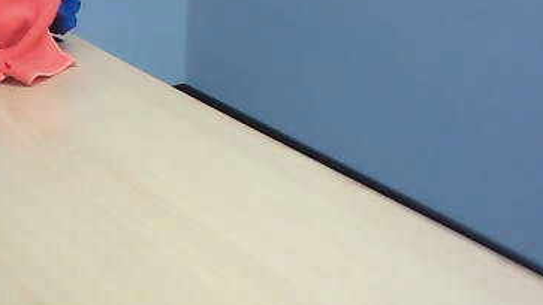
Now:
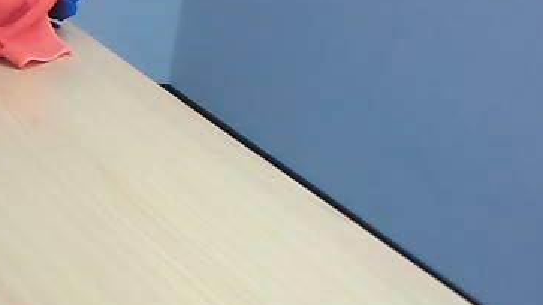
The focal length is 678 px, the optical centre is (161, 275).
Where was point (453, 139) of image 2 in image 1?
[478, 96]
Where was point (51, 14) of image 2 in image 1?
[52, 29]
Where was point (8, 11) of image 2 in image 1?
[10, 32]
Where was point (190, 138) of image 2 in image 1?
[198, 129]
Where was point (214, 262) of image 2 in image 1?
[230, 245]
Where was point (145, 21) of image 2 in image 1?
[155, 24]
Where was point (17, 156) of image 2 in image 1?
[31, 169]
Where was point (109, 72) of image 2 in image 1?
[115, 77]
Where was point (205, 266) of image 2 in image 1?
[222, 250]
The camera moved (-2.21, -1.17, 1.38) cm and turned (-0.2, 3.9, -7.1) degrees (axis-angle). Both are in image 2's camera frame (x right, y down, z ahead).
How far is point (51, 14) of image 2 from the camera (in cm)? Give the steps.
Same point in image 1: (52, 29)
Lens distortion: small
With the camera's turn undone = (52, 29) rotated by (0.2, -3.9, 7.1) degrees = (36, 9)
Parallax in x = 36 − 51 = -15 px
Pixels from centre = 36 − 161 = -125 px
Depth = (focal length × move right − pixels from centre × move ahead) ÷ parallax = (678 × (-2.21) − (-125) × 1.38) ÷ (-15) = (-1498.38 − (-172.5)) ÷ (-15) = -1325.88 ÷ (-15) = 88.4 cm
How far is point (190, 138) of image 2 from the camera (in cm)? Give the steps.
Same point in image 1: (198, 129)
Lens distortion: small
With the camera's turn undone = (198, 129) rotated by (0.2, -3.9, 7.1) degrees = (170, 130)
Parallax in x = 170 − 190 = -20 px
Pixels from centre = 170 − 161 = 9 px
Depth = (focal length × move right − pixels from centre × move ahead) ÷ parallax = (678 × (-2.21) − 9 × 1.38) ÷ (-20) = (-1498.38 − 12.42) ÷ (-20) = -1510.8 ÷ (-20) = 75.5 cm
